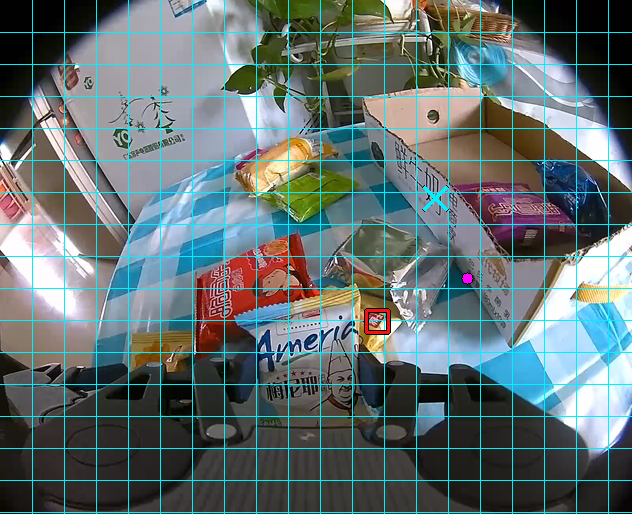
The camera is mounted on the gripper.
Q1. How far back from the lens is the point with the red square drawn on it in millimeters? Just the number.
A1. 189

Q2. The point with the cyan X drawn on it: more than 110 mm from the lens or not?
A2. Yep

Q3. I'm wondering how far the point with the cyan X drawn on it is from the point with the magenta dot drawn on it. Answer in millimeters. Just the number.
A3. 67

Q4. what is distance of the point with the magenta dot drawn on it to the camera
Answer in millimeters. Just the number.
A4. 202

